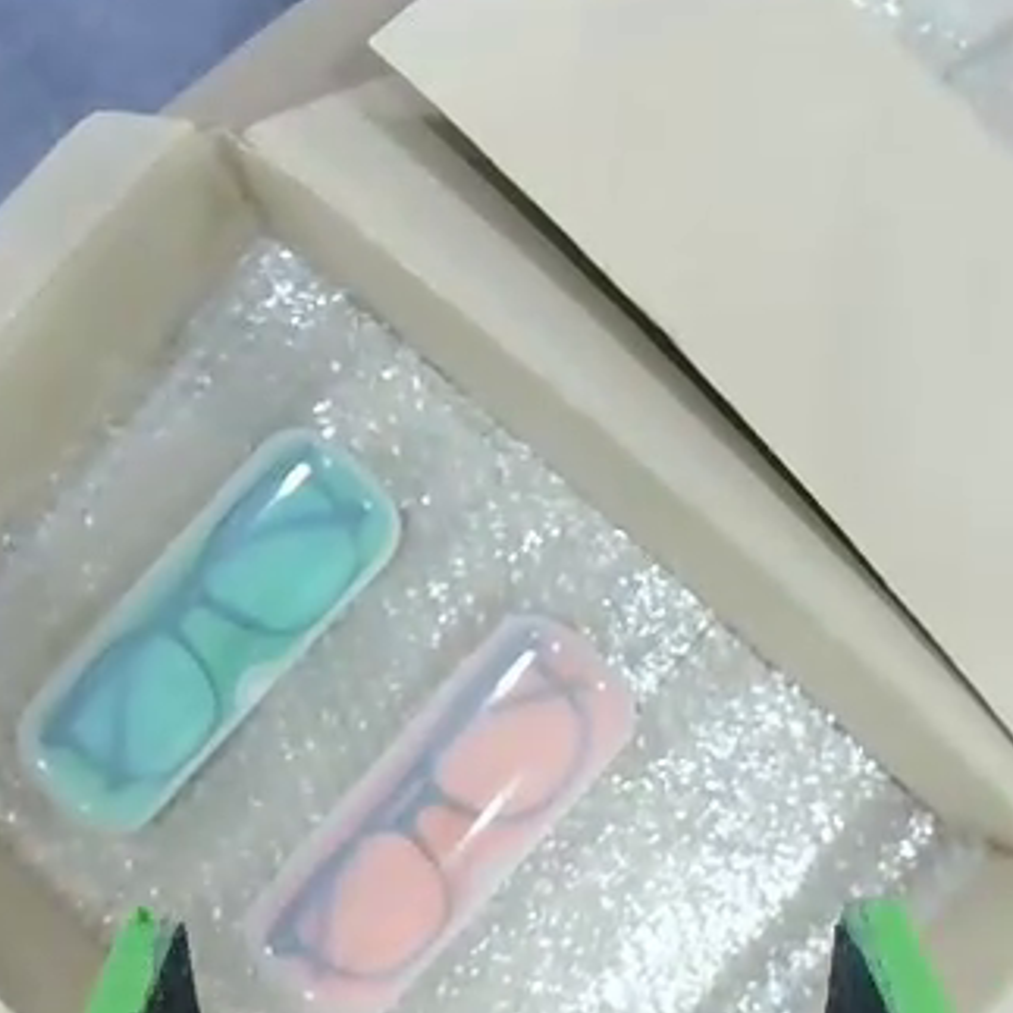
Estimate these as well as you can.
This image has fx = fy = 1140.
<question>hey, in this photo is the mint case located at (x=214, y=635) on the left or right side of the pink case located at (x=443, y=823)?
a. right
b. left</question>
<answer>b</answer>
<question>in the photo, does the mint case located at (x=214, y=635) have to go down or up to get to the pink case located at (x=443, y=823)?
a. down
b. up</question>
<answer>a</answer>
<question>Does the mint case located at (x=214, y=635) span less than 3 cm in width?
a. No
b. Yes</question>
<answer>a</answer>
